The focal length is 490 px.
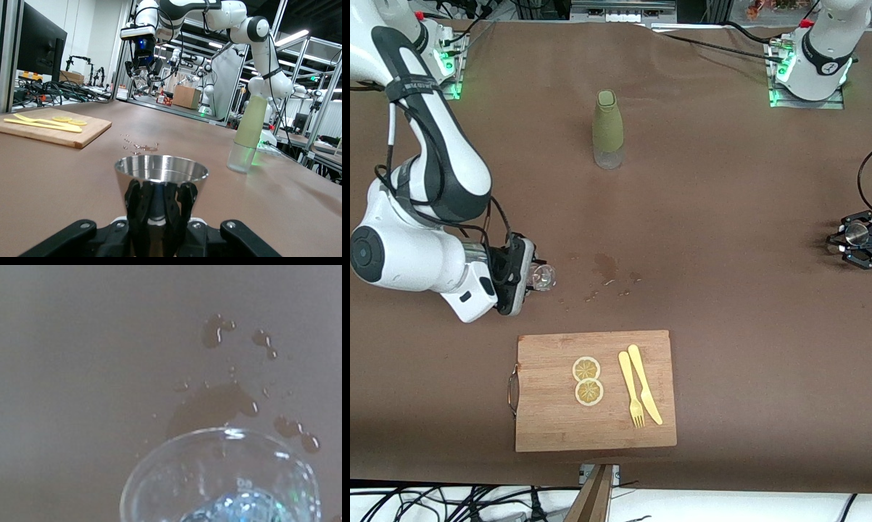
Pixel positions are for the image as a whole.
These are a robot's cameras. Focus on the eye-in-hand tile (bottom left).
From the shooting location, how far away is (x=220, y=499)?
0.181 metres

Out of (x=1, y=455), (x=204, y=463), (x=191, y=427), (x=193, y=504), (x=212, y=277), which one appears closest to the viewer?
(x=193, y=504)

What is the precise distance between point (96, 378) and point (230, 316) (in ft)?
0.425

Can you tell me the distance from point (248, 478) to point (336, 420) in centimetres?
15.7

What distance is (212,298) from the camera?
0.403m

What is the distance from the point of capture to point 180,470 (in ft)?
0.670

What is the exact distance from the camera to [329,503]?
313mm

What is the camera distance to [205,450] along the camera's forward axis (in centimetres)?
21.5

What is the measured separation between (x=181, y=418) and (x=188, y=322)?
0.267 ft

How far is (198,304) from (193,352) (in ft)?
0.139

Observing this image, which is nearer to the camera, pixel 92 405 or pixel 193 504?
pixel 193 504

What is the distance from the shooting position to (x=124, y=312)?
17.41 inches

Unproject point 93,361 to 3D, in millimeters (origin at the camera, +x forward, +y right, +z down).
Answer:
(443, -65, -28)

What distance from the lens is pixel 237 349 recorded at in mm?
378

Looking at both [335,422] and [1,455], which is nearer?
[335,422]

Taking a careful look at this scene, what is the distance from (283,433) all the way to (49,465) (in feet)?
0.671

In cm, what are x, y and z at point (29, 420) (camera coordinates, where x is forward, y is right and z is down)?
(45.9, -12.2, 2.4)

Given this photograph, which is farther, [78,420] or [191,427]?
[78,420]

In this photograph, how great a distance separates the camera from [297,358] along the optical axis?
0.352 meters

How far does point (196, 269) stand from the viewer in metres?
0.418

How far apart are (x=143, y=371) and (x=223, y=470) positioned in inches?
8.85

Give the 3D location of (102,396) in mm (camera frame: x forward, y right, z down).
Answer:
(428, -56, 3)

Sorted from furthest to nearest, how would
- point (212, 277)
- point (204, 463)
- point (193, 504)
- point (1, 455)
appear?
point (1, 455) → point (212, 277) → point (204, 463) → point (193, 504)
